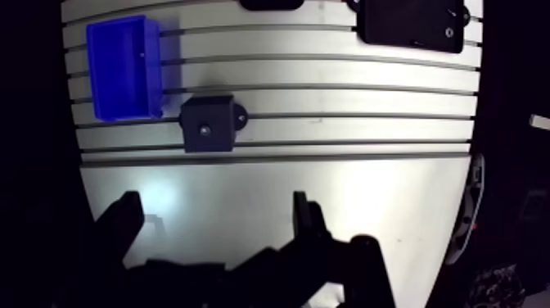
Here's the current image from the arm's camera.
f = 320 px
Q1. What distance is the spot at pixel (236, 220) from the camera at in centimeters?
A1. Roughly 59 cm

Q2. Camera-to-spot at pixel (387, 18) range in centimeters?
A2. Roughly 46 cm

Q3. Checking: how far is the spot at pixel (421, 192) from the spot at pixel (387, 18) in centimeters?
A3. Roughly 34 cm

Q4. please estimate depth for the spot at pixel (348, 76)
Give it in centimeters.
A4. Roughly 50 cm

Q5. Can you tell how far the spot at pixel (439, 130) is from the camera in centimeters?
A5. Roughly 55 cm

Q6. 64 cm: is the spot at pixel (105, 19) farther than that from the camera?
A6. No

